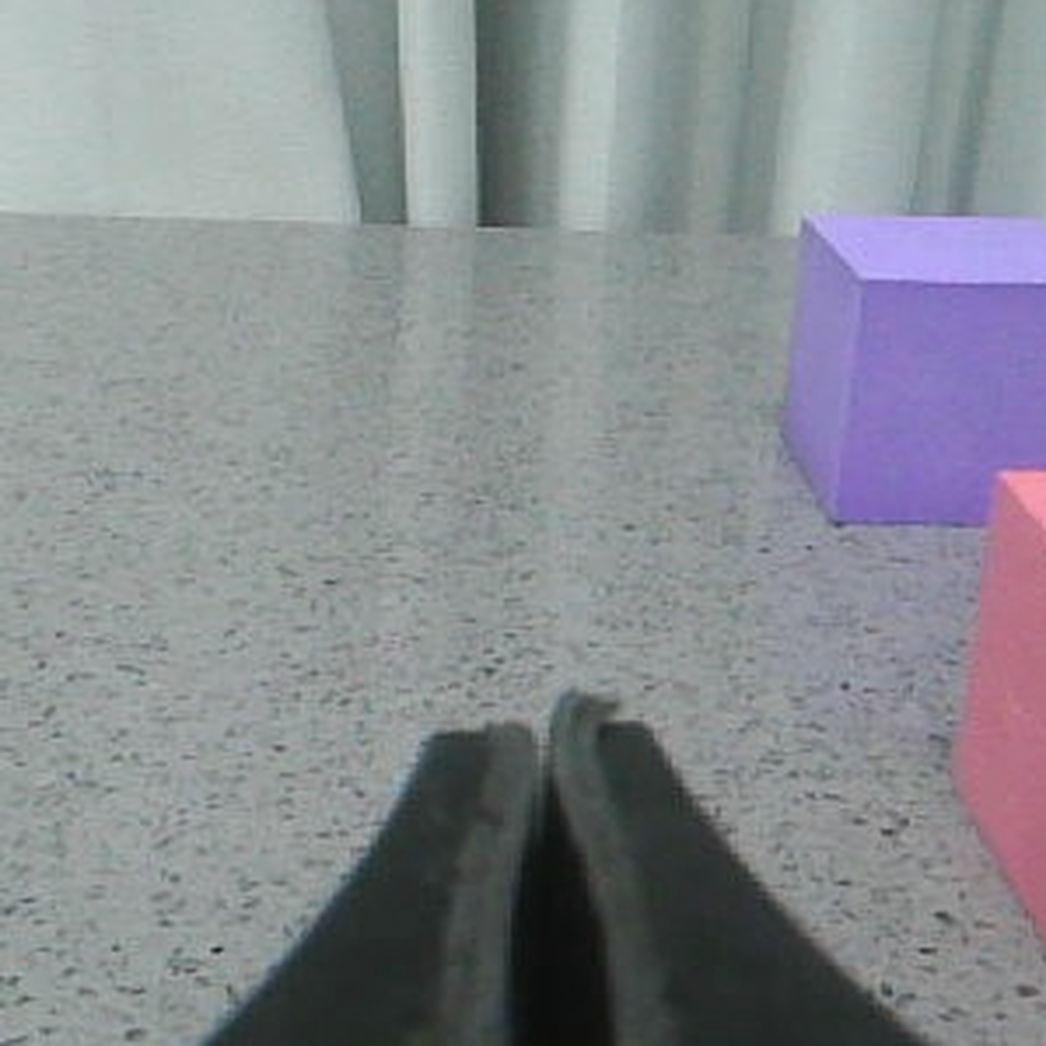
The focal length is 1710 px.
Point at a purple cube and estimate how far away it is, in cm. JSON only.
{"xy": [956, 341], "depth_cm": 38.6}
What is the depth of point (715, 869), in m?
0.095
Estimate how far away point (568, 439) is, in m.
0.448
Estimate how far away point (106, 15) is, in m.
0.617
